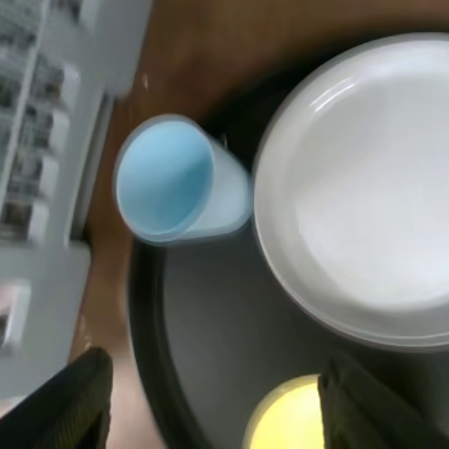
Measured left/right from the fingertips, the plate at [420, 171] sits 13.1 cm right.
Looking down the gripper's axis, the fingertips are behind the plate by 18.4 cm.
